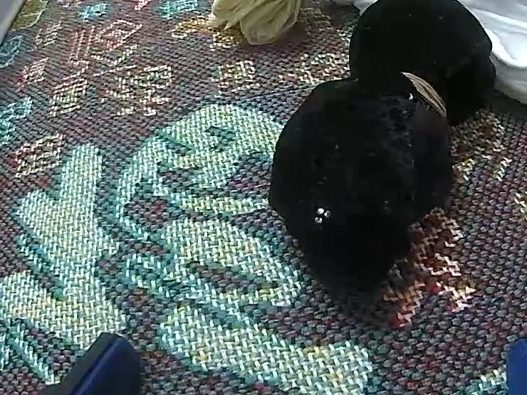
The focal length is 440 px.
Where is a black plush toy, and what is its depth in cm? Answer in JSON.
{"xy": [361, 160], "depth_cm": 10.5}
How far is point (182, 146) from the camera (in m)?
0.153
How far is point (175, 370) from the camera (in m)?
0.105
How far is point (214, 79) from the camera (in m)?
0.176
